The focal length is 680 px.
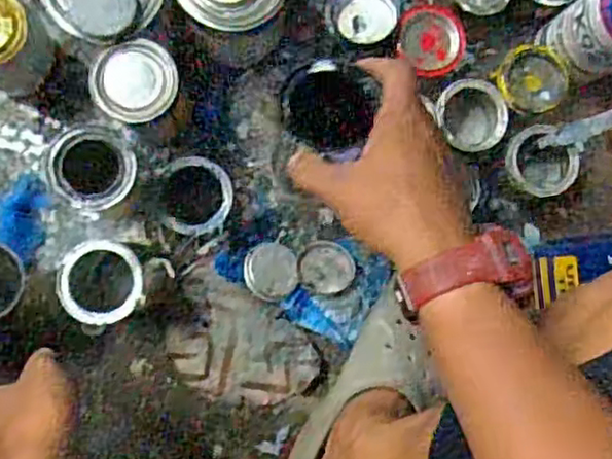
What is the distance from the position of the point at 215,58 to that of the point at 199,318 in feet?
0.900

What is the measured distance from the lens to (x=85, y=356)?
2.302 ft

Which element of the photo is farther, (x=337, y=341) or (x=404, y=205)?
(x=337, y=341)

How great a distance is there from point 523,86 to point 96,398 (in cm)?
53.5

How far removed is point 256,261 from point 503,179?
10.67 inches

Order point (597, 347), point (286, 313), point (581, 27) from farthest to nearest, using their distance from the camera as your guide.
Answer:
point (286, 313) > point (581, 27) > point (597, 347)

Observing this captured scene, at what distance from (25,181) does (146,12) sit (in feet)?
0.795

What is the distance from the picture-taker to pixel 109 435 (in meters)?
0.700

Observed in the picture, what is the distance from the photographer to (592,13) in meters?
0.625

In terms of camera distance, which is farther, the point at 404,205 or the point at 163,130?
the point at 163,130

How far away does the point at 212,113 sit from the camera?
72.8 cm

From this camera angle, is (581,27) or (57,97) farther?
(57,97)

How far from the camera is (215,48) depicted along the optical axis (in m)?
0.716

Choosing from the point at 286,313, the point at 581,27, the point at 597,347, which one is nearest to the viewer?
the point at 597,347

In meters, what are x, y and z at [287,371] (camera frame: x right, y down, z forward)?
(-0.019, 0.150, 0.733)

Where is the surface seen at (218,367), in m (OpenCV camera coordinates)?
(-0.091, 0.145, 0.729)

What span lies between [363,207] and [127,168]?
275 mm

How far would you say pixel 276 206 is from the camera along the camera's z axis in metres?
0.747

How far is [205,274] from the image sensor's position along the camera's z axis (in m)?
0.729

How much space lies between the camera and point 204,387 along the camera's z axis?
72.7 centimetres

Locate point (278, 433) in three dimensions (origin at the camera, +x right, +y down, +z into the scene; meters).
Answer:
(-0.029, 0.214, 0.728)

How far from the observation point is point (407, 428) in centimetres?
58.3

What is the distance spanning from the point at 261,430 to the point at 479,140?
0.380 m
